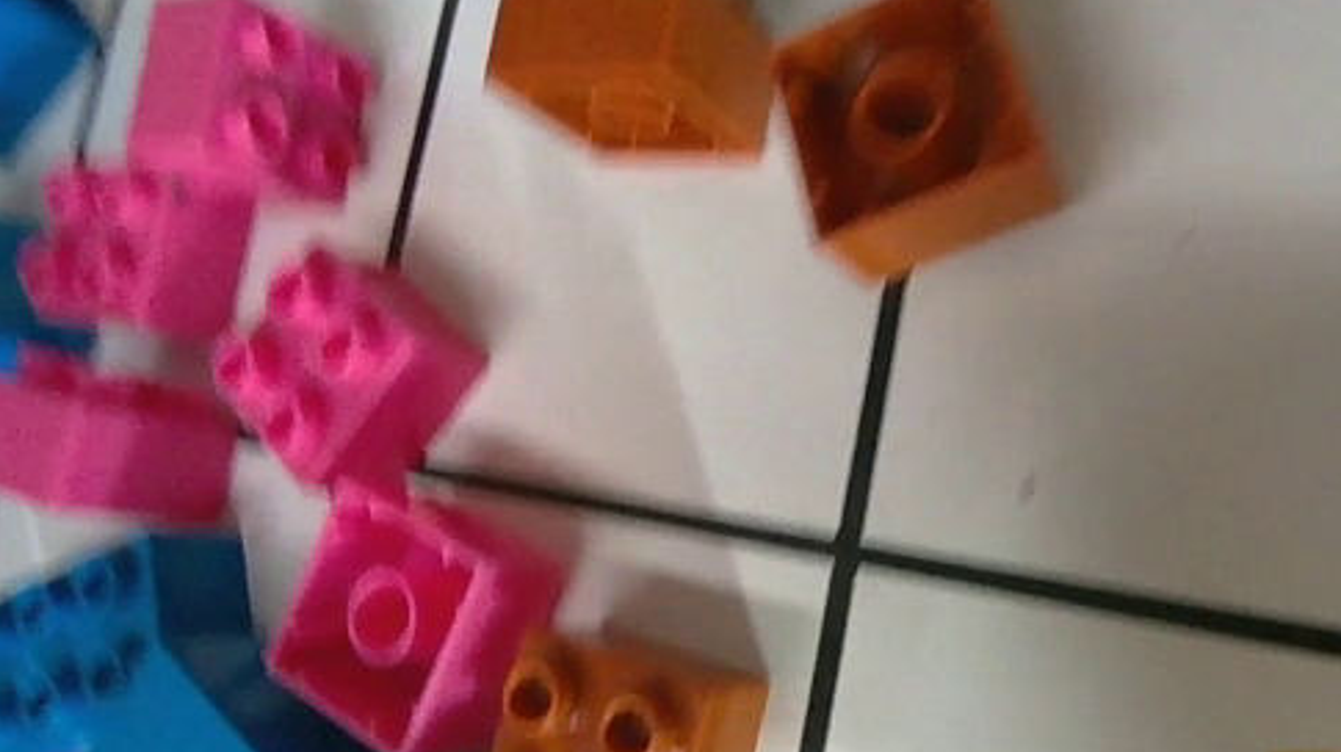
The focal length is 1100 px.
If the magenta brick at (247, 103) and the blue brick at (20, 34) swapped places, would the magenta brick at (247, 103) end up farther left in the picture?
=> yes
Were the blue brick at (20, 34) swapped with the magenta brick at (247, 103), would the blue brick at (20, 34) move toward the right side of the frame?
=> yes
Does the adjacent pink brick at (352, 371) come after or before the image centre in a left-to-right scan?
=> before
